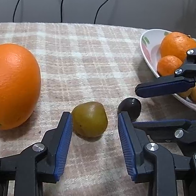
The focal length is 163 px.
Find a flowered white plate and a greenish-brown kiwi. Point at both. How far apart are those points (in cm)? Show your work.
Flowered white plate: at (147, 47), depth ≈ 23.9 cm
Greenish-brown kiwi: at (90, 119), depth ≈ 13.3 cm
Difference in the image plane ≈ 11.7 cm
Depth difference = 23.9 - 13.3 = 10.6 cm
Straight-line distance = sqrt(difference in the image plane^2 + depth difference^2) = sqrt(11.7^2 + 10.6^2) = 15.8 cm
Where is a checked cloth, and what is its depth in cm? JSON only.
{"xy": [72, 47], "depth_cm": 22.9}
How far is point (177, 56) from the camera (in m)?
0.210
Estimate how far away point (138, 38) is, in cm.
29.9
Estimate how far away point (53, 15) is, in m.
0.440
